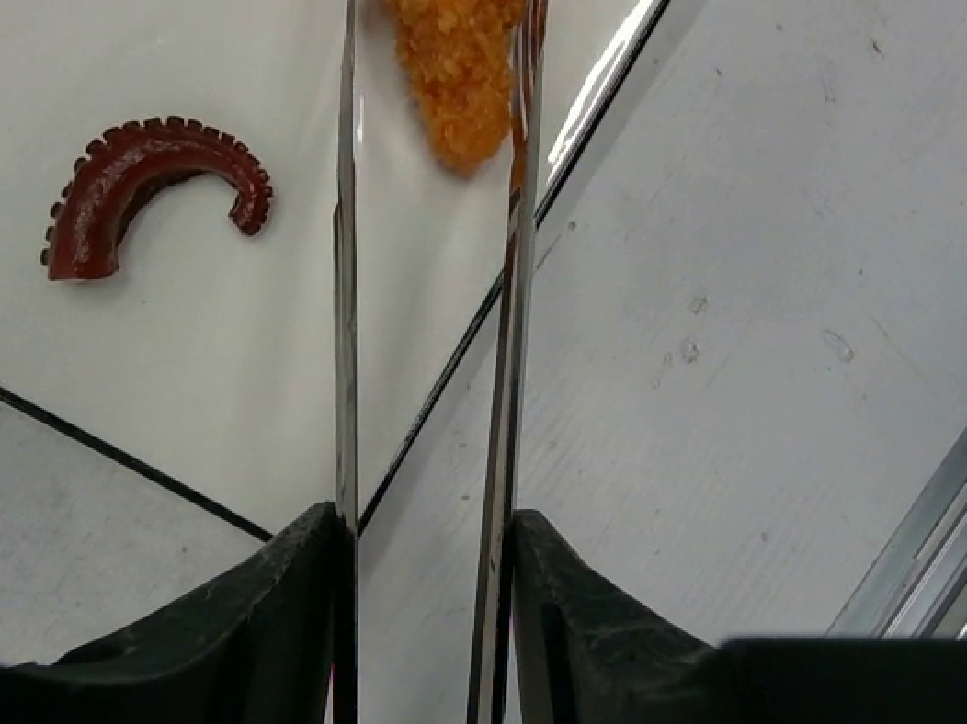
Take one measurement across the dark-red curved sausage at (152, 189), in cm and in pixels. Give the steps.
Actual size: about 5.3 cm
Edges: (53, 218), (256, 159)
Size in the image = sqrt((256 - 53)^2 + (218 - 159)^2) = 211 px
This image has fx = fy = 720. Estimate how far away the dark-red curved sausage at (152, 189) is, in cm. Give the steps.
Depth = focal length * actual size / size in the image = 720 * 5.3 / 211 = 18.1 cm
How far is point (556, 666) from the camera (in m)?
0.08
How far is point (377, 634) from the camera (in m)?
0.23
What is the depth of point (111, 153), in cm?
18.2
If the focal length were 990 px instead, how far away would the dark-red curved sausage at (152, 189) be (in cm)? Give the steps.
Depth = focal length * actual size / size in the image = 990 * 5.3 / 211 = 24.9 cm
